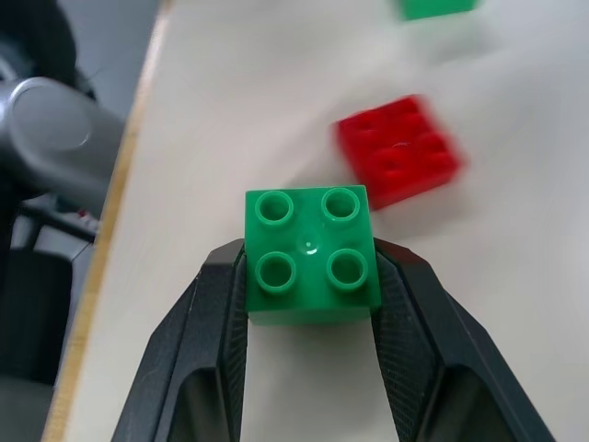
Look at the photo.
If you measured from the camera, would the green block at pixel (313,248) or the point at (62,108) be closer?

The green block at pixel (313,248) is in front.

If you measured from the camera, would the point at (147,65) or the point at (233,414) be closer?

The point at (233,414) is in front.

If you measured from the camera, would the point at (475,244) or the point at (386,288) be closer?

The point at (386,288) is in front.

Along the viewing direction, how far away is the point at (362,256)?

It's 81 millimetres away.

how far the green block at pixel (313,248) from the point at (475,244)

Straight line: 54 millimetres.

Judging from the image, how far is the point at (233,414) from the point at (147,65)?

144 millimetres

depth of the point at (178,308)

Approximately 68 millimetres.

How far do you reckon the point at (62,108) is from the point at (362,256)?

About 286 millimetres, straight-line.

